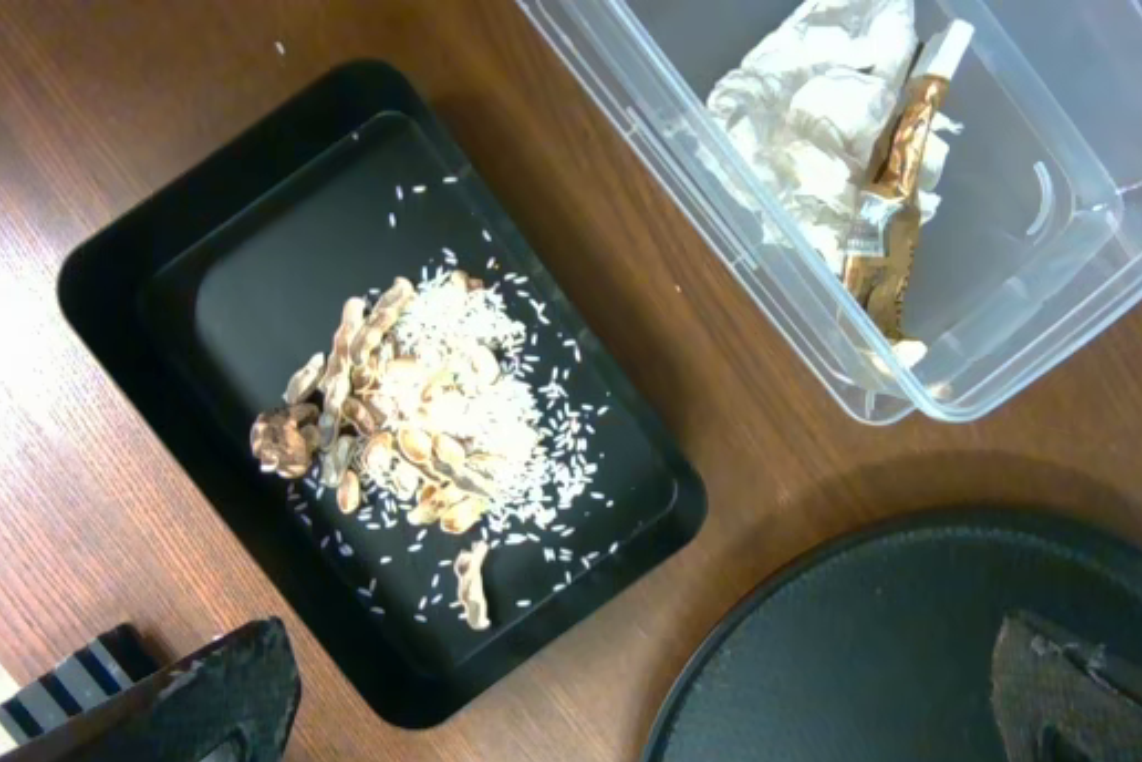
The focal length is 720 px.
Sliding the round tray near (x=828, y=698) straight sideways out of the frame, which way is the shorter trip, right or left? Right
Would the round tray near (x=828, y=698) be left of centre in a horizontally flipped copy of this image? Yes
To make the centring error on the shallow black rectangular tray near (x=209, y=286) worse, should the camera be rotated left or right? Right
